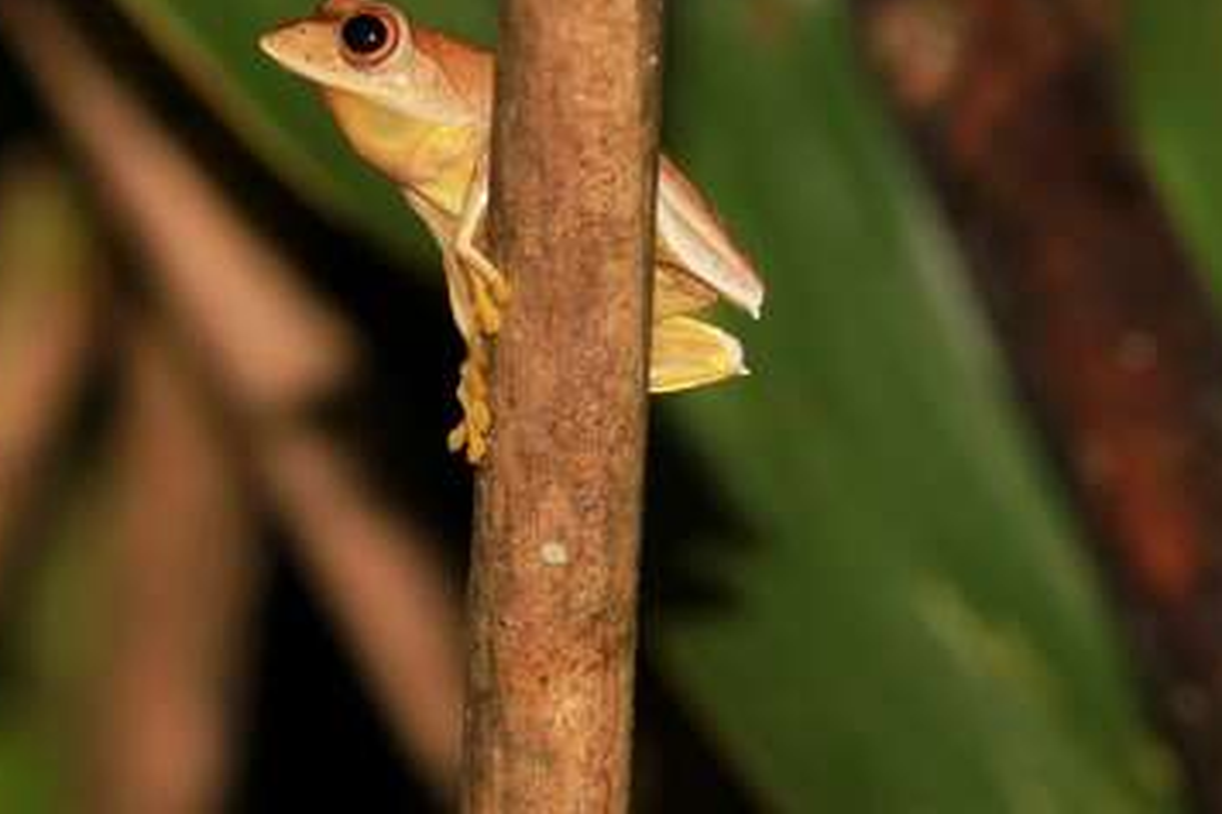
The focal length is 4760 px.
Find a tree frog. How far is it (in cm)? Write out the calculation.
Position in the image: (451, 190)
Opposite edges: (290, 22), (732, 376)
Apparent size = √((732 - 290)² + (376 - 22)²) = 566 px
Actual size ≈ 3.7 cm
Distance from the camera = focal length · actual size / apparent size = 4760 · 3.7 / 566 = 31.1 cm
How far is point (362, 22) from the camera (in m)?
0.301
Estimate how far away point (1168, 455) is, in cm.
39.8
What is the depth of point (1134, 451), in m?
0.397
